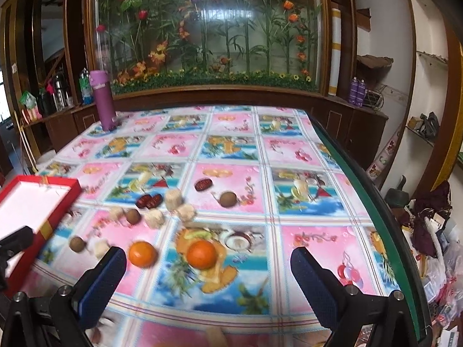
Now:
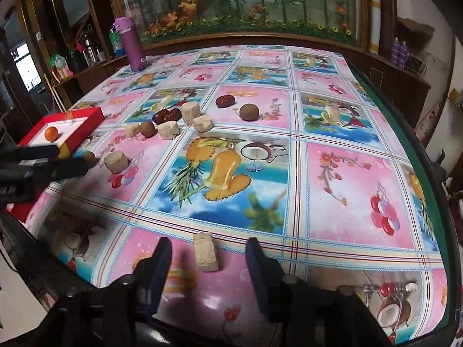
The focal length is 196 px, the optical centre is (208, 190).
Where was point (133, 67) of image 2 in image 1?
[104, 125]
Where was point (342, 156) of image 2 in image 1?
[312, 234]
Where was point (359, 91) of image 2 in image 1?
[323, 153]
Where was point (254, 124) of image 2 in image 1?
[233, 211]
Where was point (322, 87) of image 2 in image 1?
[289, 157]
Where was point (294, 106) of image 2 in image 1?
[266, 185]
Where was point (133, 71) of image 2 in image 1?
[104, 130]
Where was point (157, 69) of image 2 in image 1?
[128, 132]
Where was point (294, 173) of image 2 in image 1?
[272, 258]
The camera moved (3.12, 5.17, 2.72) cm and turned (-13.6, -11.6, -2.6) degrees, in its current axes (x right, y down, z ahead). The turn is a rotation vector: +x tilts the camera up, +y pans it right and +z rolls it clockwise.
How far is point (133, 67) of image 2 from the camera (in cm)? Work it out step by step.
Match in image 1: (104, 125)
Lens distortion: too large to triangulate
Depth by eye ≈ 52.8 cm
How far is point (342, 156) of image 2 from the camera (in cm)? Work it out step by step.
Match in image 1: (312, 234)
Lens distortion: too large to triangulate
Depth by eye ≈ 17.8 cm
